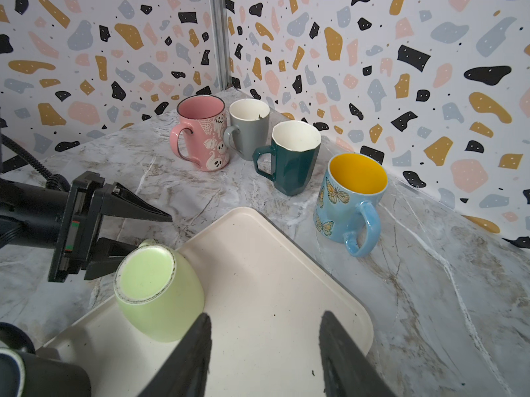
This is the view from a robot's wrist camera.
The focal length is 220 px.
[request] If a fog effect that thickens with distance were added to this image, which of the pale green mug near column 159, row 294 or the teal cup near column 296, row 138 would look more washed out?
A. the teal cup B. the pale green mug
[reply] A. the teal cup
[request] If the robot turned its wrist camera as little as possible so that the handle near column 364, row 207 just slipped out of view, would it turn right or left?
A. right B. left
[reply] B. left
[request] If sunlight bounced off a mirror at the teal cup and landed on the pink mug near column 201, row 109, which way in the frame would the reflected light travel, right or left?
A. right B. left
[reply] B. left
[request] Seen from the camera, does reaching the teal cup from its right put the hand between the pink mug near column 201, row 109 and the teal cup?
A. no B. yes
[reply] A. no
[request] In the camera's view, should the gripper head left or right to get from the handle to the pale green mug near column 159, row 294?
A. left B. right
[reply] A. left
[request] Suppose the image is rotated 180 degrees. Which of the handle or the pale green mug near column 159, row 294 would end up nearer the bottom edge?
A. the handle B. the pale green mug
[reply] A. the handle
